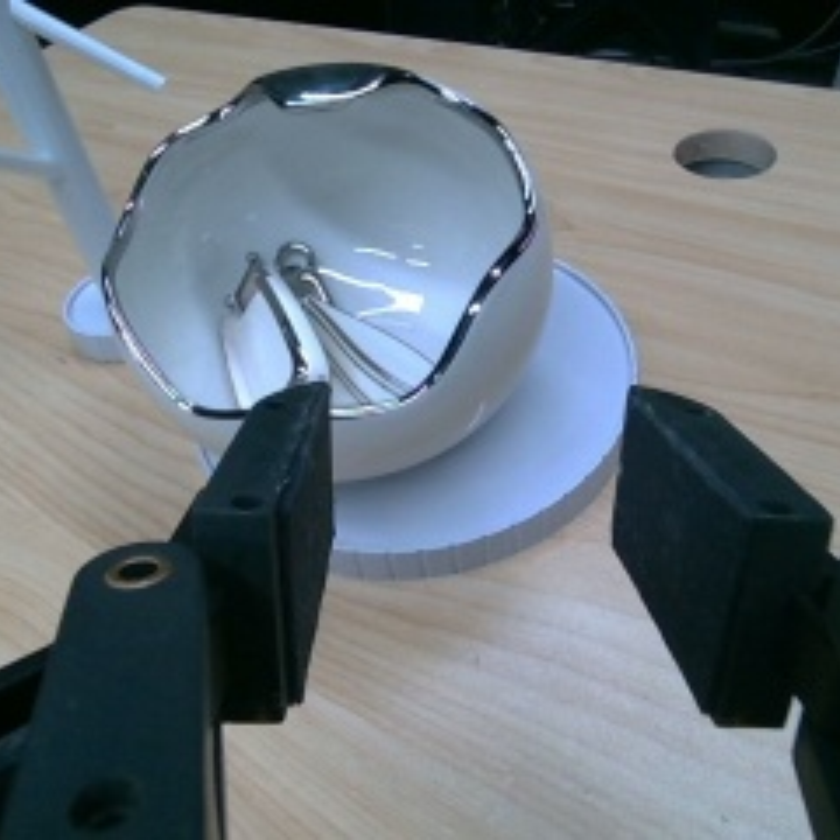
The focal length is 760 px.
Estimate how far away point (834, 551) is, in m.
0.232
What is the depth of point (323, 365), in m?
0.232
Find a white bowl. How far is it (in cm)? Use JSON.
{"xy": [351, 166], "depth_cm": 27.4}
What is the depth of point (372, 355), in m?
0.248
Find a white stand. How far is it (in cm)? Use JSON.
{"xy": [5, 50], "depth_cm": 25.9}
